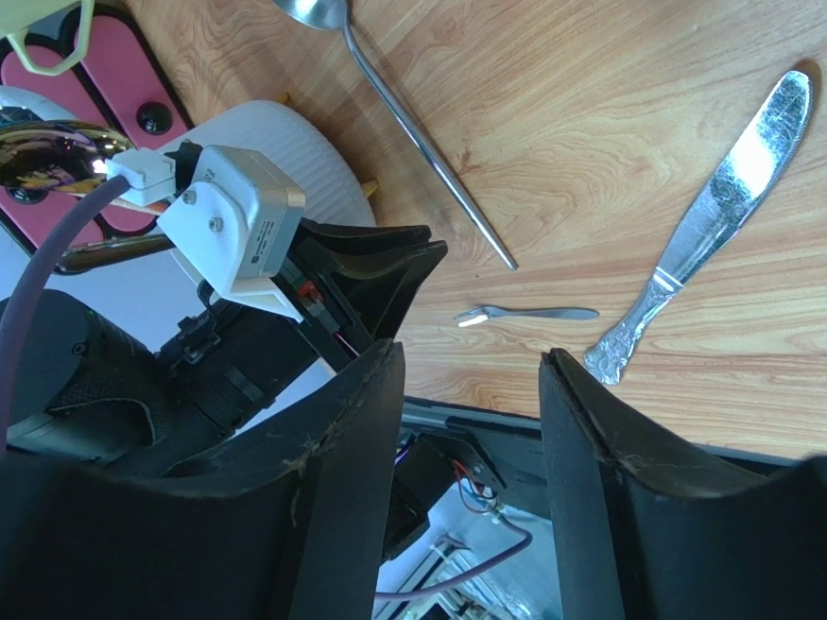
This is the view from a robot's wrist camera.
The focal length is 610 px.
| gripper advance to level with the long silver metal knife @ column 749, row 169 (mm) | 83 |
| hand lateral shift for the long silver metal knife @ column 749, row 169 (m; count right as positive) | 0.098 |
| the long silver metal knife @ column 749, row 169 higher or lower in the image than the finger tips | higher |
